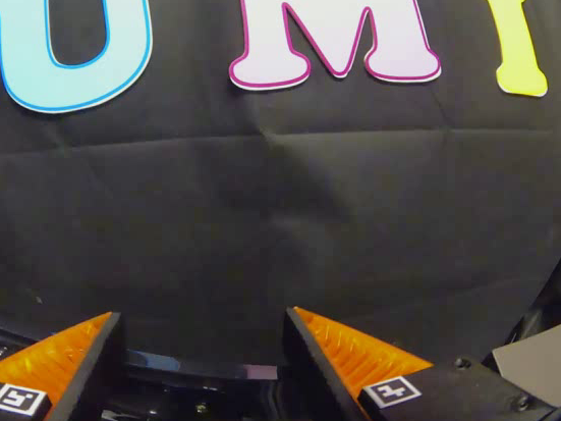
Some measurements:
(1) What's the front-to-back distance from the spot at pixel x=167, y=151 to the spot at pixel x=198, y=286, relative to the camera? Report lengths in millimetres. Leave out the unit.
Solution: 85
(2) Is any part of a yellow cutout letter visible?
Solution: Yes, part of a yellow letter is visible at the top right.
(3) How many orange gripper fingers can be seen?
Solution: Two fingers
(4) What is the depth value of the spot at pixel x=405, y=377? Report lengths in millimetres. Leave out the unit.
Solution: 84
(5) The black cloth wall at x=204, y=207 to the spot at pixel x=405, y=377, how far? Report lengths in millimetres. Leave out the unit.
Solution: 437
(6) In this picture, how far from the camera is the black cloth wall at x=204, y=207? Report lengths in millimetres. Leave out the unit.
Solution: 488
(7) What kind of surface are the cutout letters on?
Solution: They are on a dark, creased sheet that looks like black cloth.
